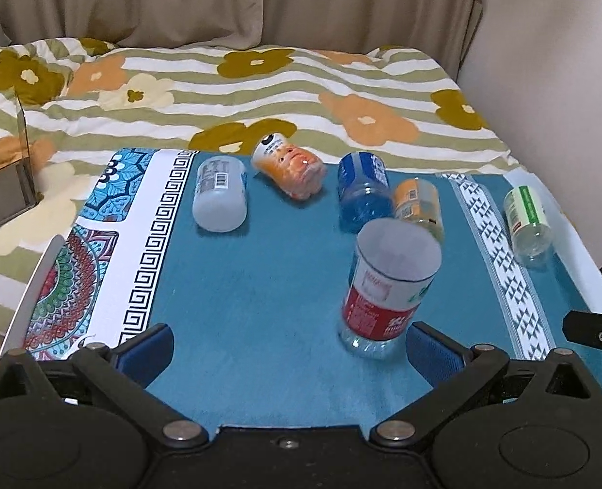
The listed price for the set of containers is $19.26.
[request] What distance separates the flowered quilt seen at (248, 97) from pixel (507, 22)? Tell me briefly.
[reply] Looks like 35.9 inches.
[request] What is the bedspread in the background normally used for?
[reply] It is normally used to cover a bed.
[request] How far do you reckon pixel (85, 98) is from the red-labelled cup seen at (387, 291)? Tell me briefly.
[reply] About 44.7 inches apart.
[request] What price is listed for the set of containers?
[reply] $19.26
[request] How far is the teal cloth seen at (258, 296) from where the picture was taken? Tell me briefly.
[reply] 14.4 inches.
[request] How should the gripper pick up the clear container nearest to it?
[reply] Close the jaws gently around its sides so that it isn't crushed or knocked over.
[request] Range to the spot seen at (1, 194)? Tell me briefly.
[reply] About 24.7 inches from the camera.
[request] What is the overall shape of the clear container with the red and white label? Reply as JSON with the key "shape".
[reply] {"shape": "cylinder"}
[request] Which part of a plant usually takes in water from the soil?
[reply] The roots
